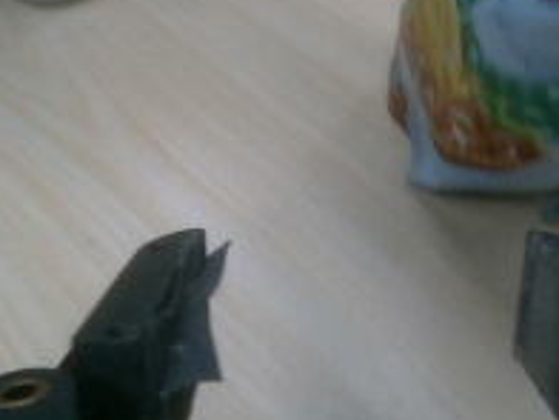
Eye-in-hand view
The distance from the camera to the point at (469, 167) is 15.9 centimeters.
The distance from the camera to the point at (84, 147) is 19.5 centimeters.
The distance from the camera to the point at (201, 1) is 23.7 centimeters.
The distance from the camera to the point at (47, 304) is 16.3 centimeters.
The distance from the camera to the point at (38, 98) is 20.8 centimeters.
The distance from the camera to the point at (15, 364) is 15.3 centimeters.
